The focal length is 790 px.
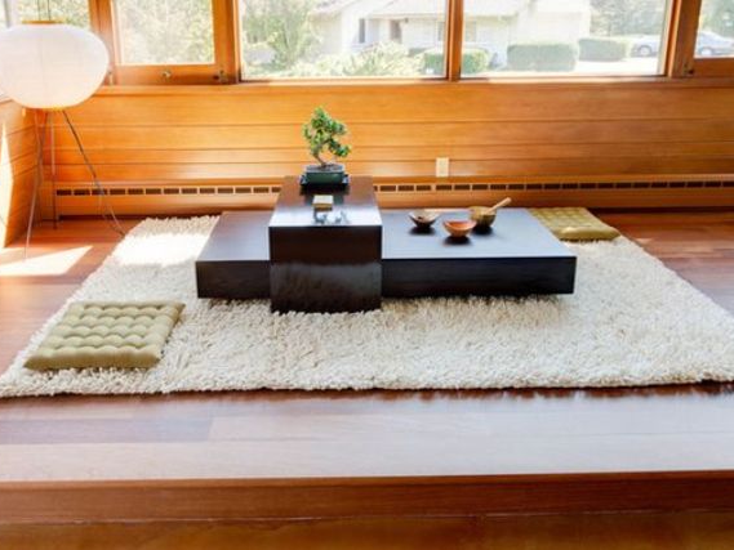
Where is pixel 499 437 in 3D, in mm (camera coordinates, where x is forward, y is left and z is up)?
(2226, -375, -459)

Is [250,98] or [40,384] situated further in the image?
[250,98]

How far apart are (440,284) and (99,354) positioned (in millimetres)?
1319

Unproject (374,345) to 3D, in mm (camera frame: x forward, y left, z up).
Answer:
(2758, -27, -248)

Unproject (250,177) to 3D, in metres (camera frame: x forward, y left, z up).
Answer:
(4.43, 0.65, 0.55)

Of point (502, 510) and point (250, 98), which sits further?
point (250, 98)

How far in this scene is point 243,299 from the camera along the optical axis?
3.19 metres

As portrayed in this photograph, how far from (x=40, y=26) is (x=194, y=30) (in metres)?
0.98

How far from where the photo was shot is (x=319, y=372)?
2.57 metres

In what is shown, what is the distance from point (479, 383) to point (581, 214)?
208 cm

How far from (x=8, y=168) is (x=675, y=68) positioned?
3604 millimetres

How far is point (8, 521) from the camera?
2.07 metres

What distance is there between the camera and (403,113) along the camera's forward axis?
4366 mm

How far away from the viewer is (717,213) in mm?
4528

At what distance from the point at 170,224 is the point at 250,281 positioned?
4.21 feet

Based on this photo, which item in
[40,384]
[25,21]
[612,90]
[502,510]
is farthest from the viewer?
[612,90]

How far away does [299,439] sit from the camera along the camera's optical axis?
2.21m

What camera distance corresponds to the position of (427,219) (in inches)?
138

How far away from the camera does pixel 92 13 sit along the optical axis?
4147 millimetres

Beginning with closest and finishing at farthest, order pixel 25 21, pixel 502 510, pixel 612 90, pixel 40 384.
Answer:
1. pixel 502 510
2. pixel 40 384
3. pixel 25 21
4. pixel 612 90

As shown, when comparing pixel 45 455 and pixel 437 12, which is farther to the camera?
pixel 437 12

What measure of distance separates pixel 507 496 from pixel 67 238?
2851mm

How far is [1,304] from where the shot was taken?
3.17m
